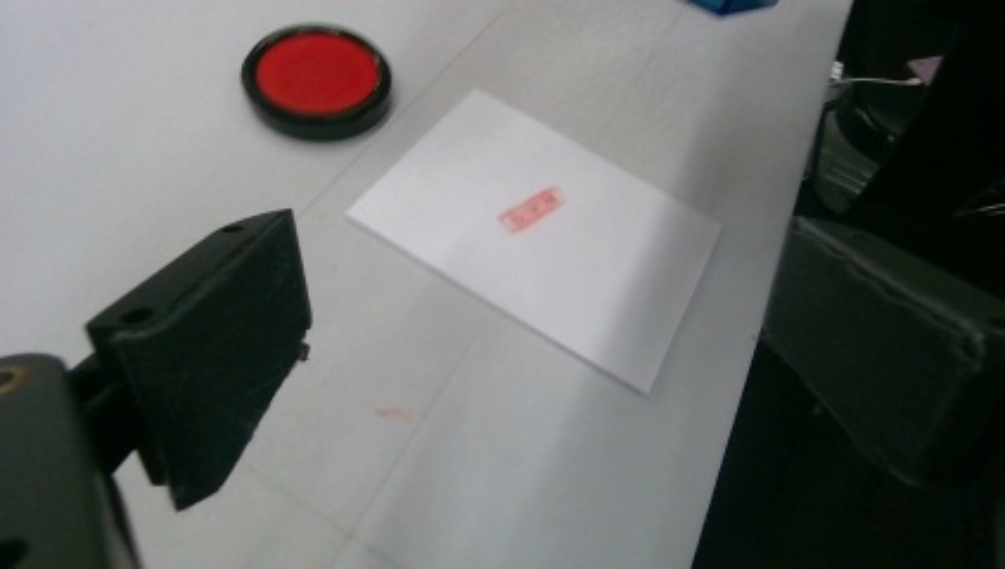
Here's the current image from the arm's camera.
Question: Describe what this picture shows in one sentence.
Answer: Two dark gripper jaws are over a pale table holding a white piece of paper with a small red stamped mark and a round black-rimmed red pad.

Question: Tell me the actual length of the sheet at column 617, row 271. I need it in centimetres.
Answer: Around 14.9 cm long.

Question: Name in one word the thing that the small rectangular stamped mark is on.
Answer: Paper

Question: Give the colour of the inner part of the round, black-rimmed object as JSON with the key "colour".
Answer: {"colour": "red"}

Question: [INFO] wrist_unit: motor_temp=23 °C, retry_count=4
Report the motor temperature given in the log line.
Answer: The motor temperature is 23 °C.

